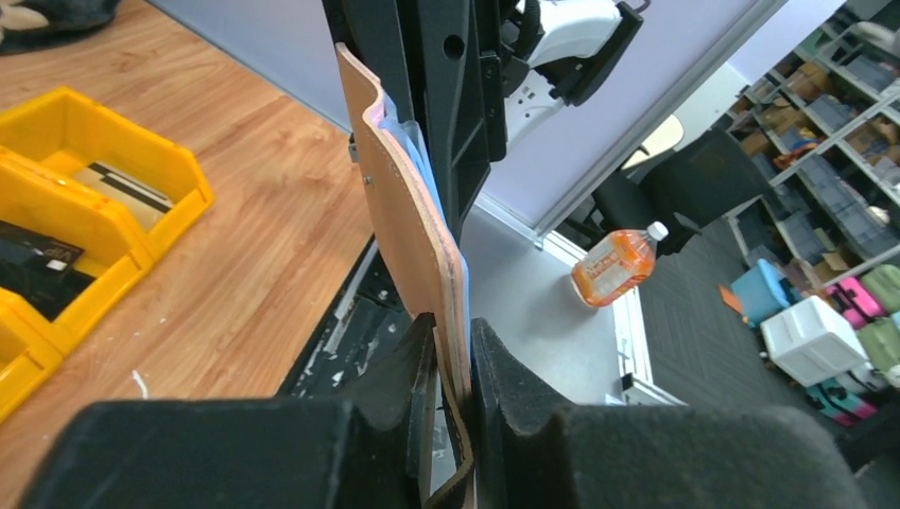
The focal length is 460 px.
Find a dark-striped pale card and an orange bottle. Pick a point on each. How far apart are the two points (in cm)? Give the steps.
Dark-striped pale card: pixel (120, 183), depth ≈ 52.6 cm
Orange bottle: pixel (609, 266), depth ≈ 85.3 cm
Gap across the image ≈ 68.2 cm
Depth gap = 85.3 - 52.6 = 32.7 cm
Distance = sqrt(gap across the image^2 + depth gap^2) = sqrt(68.2^2 + 32.7^2) = 75.6 cm
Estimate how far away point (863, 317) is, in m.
3.22
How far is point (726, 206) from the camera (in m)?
2.26
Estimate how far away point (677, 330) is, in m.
2.81
